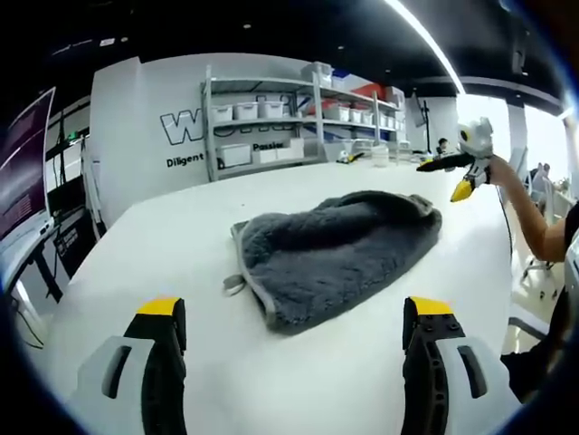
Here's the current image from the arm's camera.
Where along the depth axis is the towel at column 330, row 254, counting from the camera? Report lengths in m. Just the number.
0.23
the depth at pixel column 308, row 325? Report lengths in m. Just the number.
0.15
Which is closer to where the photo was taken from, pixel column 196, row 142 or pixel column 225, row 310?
pixel column 225, row 310
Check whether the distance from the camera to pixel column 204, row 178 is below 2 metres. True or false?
false
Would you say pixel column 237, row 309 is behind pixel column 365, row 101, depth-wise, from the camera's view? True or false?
false
